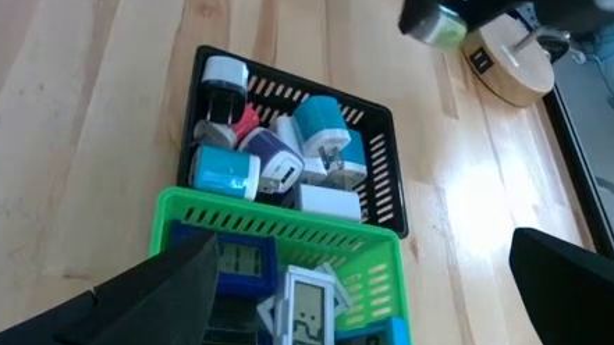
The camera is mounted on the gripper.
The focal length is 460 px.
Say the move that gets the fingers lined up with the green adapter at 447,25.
Approximately 2.9 in to the right and 1.7 in up.
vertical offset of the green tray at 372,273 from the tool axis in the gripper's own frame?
Jog 4.3 in down.
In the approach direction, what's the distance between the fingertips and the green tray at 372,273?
6.5 in from the fingertips.
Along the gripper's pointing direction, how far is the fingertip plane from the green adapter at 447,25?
Looks like 10.3 in.
